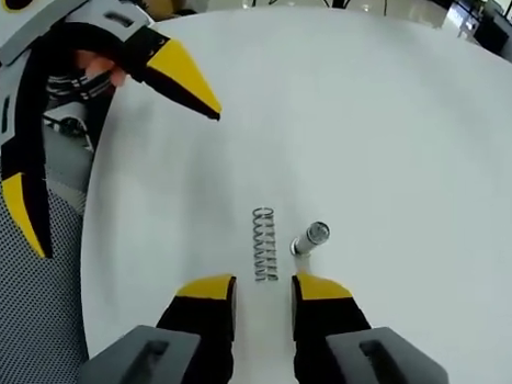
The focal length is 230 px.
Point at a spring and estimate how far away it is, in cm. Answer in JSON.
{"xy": [264, 243], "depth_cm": 16.4}
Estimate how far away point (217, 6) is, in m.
1.815
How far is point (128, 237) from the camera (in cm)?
16.8
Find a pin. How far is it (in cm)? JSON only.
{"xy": [310, 238], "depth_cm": 11.0}
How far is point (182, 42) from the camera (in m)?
0.287
